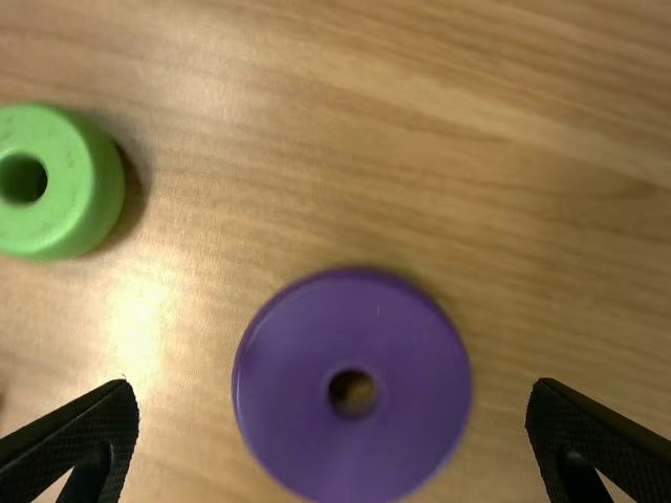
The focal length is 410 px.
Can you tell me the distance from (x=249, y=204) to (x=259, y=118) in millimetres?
31

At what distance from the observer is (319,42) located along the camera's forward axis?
14.5 centimetres

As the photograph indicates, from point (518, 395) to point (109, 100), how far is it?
18.2cm

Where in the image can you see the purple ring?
[300, 424]

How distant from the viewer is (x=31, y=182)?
0.137 meters

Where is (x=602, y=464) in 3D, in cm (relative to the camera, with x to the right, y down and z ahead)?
(4.6, 3.6, 6.8)

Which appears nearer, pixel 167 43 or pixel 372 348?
pixel 372 348

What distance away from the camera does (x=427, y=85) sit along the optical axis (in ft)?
0.472

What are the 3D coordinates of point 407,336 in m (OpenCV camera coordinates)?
(0.024, 0.025, 0.124)

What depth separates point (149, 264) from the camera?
0.481 ft

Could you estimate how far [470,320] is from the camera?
14.3cm

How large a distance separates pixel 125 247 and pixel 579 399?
0.471 ft

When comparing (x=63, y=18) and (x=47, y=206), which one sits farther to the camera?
(x=63, y=18)

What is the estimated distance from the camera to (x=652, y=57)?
0.141 metres

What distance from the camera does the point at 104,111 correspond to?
0.483 ft

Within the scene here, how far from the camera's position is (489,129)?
0.143m

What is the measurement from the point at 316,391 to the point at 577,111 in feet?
0.431

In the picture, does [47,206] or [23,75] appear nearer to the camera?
[47,206]
